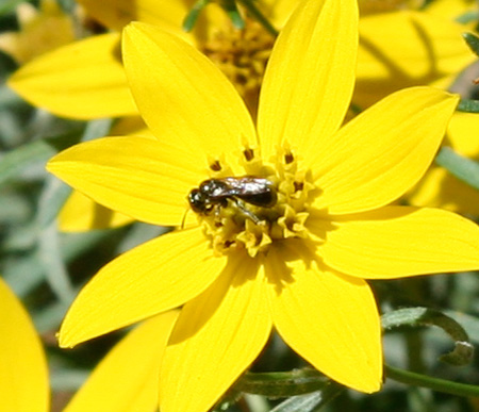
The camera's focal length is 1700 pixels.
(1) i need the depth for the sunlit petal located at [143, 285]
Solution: 5.9 inches
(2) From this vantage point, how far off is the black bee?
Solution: 6.2 inches
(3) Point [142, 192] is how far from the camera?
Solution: 6.2 inches
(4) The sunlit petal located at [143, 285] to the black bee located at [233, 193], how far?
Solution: 0.5 inches
